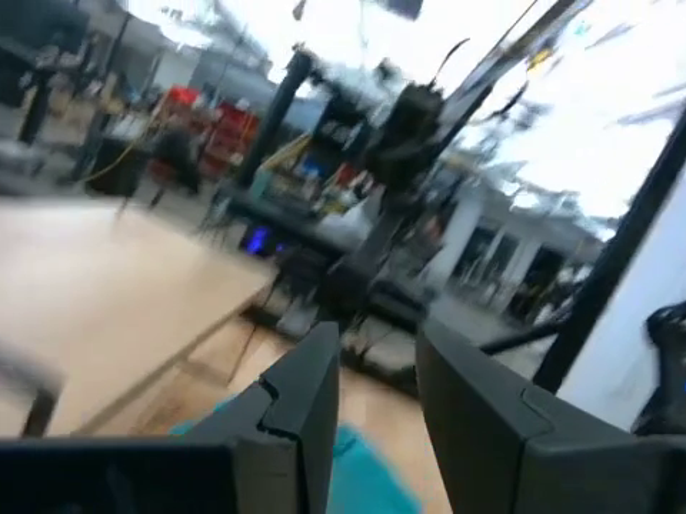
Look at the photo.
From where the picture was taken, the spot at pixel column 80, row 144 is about 3.79 m away.
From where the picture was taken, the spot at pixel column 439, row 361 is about 0.09 m away.
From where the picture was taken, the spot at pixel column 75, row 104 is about 3.74 m away.
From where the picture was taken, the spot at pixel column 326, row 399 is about 0.08 m away.
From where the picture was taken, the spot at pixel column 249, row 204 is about 1.22 m away.
